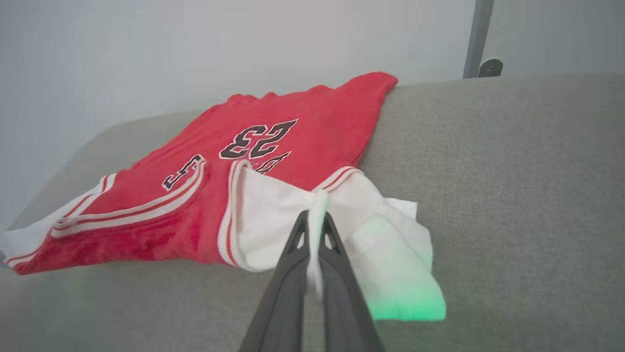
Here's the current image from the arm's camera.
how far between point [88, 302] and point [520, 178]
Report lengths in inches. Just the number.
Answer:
18
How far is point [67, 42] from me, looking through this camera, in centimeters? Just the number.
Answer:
64
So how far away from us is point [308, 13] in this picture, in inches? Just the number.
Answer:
19
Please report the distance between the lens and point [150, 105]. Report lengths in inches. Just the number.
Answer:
31
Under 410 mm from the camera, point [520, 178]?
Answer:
yes
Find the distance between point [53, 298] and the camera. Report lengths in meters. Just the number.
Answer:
0.28
